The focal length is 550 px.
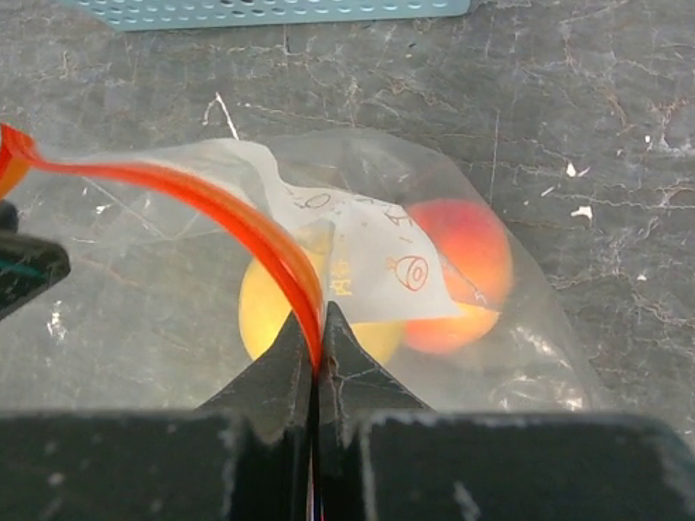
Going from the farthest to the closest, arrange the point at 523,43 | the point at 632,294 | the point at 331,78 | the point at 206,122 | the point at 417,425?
the point at 206,122 → the point at 331,78 → the point at 523,43 → the point at 632,294 → the point at 417,425

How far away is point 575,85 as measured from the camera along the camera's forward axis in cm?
32.0

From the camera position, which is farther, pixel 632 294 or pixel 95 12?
pixel 95 12

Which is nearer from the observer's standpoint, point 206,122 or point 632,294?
point 632,294

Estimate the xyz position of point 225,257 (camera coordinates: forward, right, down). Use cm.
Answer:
(37.5, -8.4, -0.2)

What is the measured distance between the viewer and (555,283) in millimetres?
316

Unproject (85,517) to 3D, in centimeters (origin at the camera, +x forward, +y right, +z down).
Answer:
(3.0, -1.5, 1.4)

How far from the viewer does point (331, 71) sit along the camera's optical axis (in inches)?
14.29

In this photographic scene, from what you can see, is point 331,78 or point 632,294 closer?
point 632,294

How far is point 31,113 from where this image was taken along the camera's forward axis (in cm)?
43.5

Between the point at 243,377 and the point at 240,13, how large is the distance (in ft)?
1.077

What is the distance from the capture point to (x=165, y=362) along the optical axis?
38.2cm

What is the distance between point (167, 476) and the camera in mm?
32

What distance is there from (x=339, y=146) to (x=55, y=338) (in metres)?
0.261

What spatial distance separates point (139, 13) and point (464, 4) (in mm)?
220

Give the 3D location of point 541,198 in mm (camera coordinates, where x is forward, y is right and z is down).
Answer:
(321, 111, -36)

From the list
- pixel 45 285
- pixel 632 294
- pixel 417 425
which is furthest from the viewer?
pixel 632 294

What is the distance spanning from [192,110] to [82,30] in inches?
5.16

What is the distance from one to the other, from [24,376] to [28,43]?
274mm

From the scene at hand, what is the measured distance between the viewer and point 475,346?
0.315m

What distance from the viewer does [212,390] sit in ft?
1.216

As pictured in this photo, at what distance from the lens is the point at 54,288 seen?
415 millimetres

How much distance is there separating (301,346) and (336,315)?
25 mm
